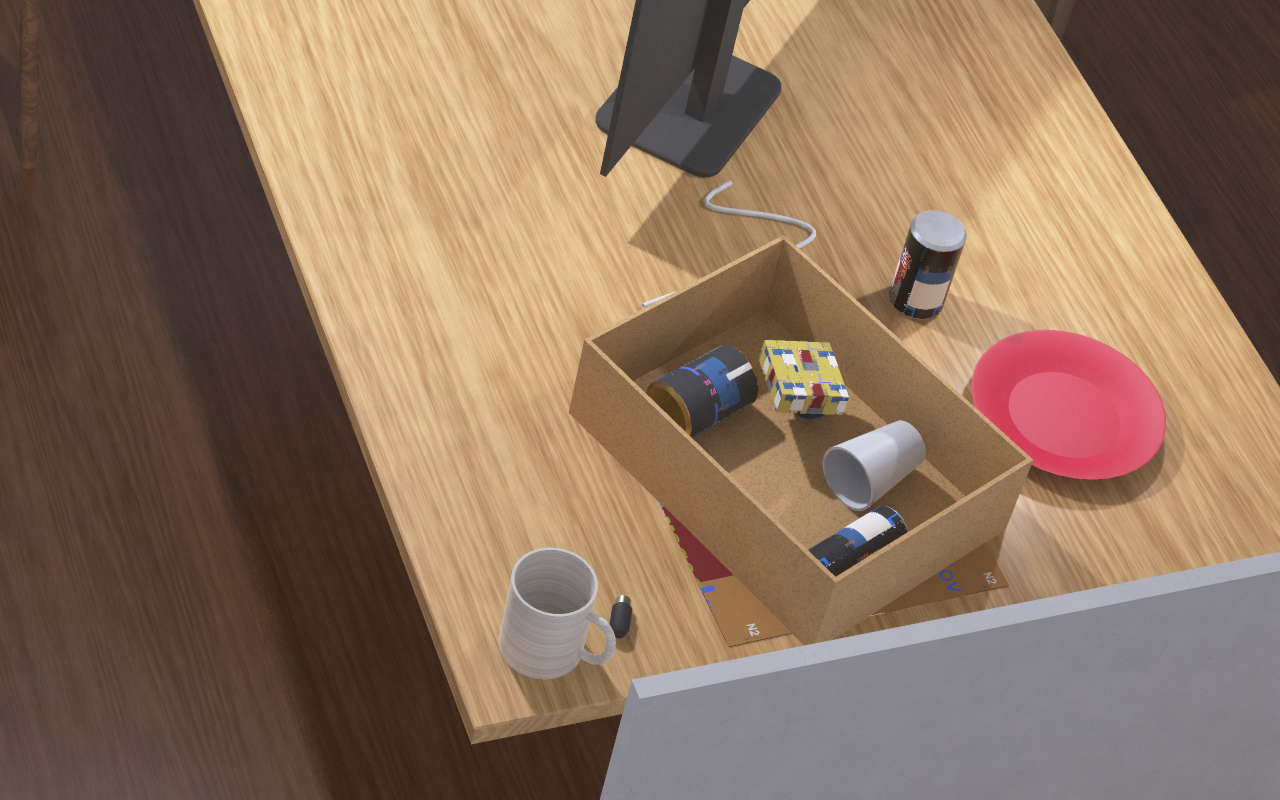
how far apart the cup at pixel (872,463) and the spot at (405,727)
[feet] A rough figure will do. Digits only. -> 3
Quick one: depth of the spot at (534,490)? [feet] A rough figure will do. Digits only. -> 10
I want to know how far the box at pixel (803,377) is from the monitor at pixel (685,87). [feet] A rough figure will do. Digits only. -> 2
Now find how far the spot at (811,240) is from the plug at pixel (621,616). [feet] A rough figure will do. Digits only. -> 2
